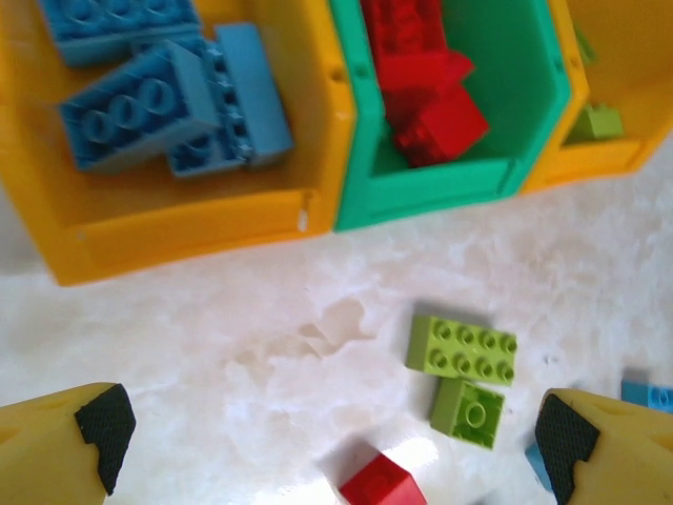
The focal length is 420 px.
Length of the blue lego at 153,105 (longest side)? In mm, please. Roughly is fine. It's 65 mm long.
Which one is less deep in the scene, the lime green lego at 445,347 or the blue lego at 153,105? Closer: the blue lego
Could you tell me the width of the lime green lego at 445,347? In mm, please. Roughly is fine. 30 mm, roughly.
